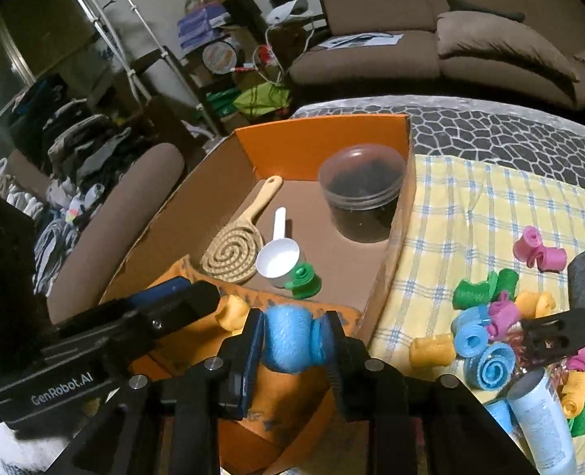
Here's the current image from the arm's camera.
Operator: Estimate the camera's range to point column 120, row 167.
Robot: The z-distance from the camera to point column 120, row 167 is 70.7cm.
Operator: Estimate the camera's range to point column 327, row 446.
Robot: The z-distance from the camera to point column 327, row 446 is 14.4cm.
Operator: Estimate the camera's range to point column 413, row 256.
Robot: The z-distance from the camera to point column 413, row 256 is 21.8cm.
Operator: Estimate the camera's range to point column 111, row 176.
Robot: The z-distance from the camera to point column 111, row 176 is 68.1cm.
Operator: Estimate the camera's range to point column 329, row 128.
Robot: The z-distance from the camera to point column 329, row 128 is 25.9cm.
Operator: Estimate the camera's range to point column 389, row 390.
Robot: The z-distance from the camera to point column 389, row 390 is 6.4cm.
